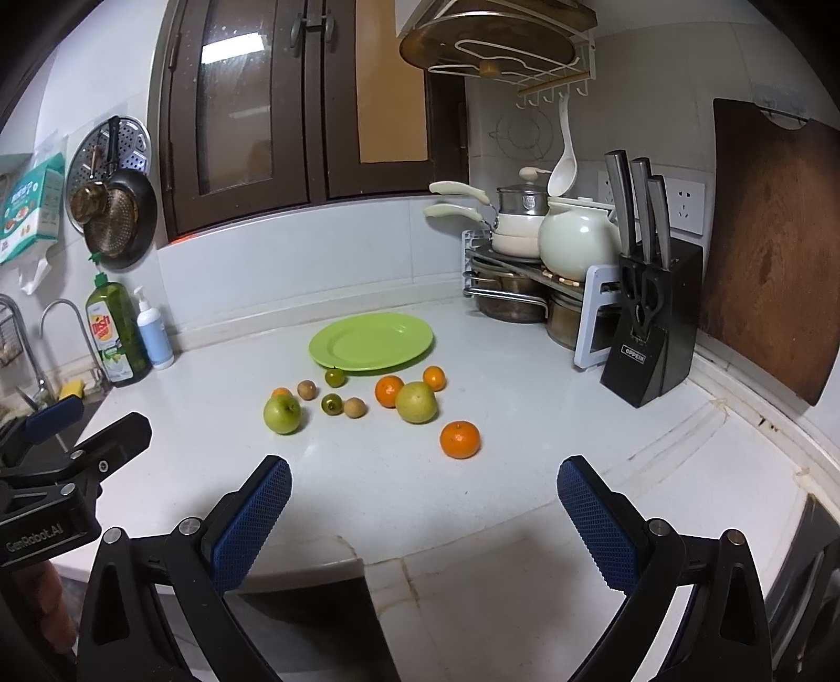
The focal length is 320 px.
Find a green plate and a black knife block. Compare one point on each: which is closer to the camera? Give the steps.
Green plate: at (368, 342), depth ≈ 58.7 cm
Black knife block: at (643, 368), depth ≈ 36.7 cm
Depths: 36.7 < 58.7
Closer to the camera: black knife block
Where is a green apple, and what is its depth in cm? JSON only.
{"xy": [281, 413], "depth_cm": 36.0}
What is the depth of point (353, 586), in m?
0.240
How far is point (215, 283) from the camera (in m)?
0.599
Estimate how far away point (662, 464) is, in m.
0.292
